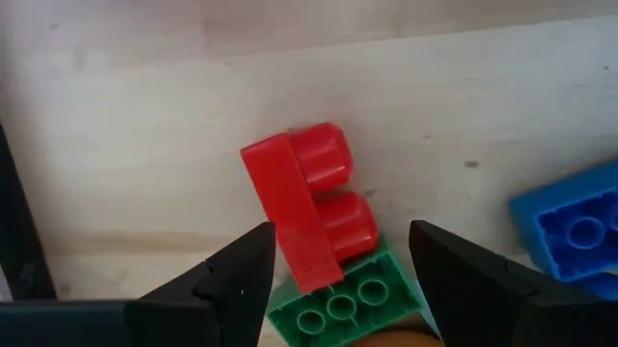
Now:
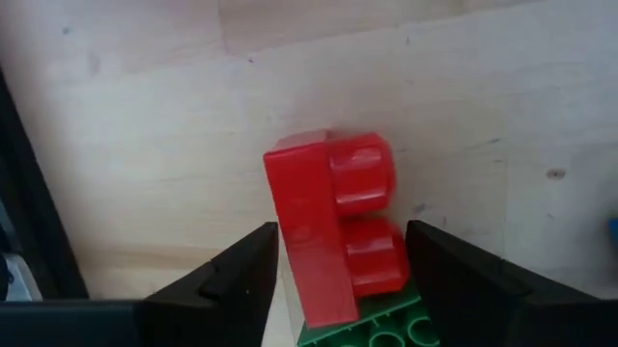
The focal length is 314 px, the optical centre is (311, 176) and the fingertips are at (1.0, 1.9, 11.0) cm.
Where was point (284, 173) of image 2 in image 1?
[260, 164]
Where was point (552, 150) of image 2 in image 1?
[468, 146]
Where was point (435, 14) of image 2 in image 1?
[380, 36]
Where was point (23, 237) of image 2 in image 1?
out of view
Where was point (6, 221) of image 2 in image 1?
out of view
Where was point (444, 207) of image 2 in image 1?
[391, 191]
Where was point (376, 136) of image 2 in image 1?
[332, 127]
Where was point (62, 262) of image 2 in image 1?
[28, 249]
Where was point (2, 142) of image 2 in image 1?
out of view
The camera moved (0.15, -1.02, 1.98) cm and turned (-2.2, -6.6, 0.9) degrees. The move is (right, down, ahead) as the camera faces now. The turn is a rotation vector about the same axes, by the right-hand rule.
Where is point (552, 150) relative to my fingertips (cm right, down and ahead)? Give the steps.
Match in image 1: (468, 146)
Lens distortion: small, but there's too little parallax to triangulate reliably
Estimated depth ≈ 9.8 cm
Right of the camera = (x - centre x) * depth / focal length = (552 - 311) * 9.8 / 314 = 7.5 cm
Down from the camera = (y - centre y) * depth / focal length = (150 - 176) * 9.8 / 314 = -0.8 cm
Offset = (right, down, depth) - fingertips = (7.5, -0.8, 9.8) - (1.0, 1.9, 11.0) = (6.5, -2.7, -1.2) cm
Between the fingers? no
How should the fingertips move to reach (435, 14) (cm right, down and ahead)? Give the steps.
Match in image 1: (380, 36)
Lens distortion: small
Corrected for the turn = (380, 36) rotated by (2.2, 6.6, -0.9) degrees = (418, 15)
Parallax in x = 418 - 435 = -17 px
Pixels from centre = 418 - 311 = 107 px
Depth = (focal length * move right - pixels from centre * move ahead) / parallax = (314 * 0.15 - 107 * 1.98) / (-17) = (47.1 - 211.86) / (-17) = -164.76 / (-17) = 9.7 cm
Right of the camera = (x - centre x) * depth / focal length = (435 - 311) * 9.7 / 314 = 3.8 cm
Down from the camera = (y - centre y) * depth / focal length = (14 - 176) * 9.7 / 314 = -5.0 cm
Offset = (right, down, depth) - fingertips = (3.8, -5.0, 9.7) - (1.0, 1.9, 11.0) = (2.8, -6.9, -1.3) cm
Between the fingers? no
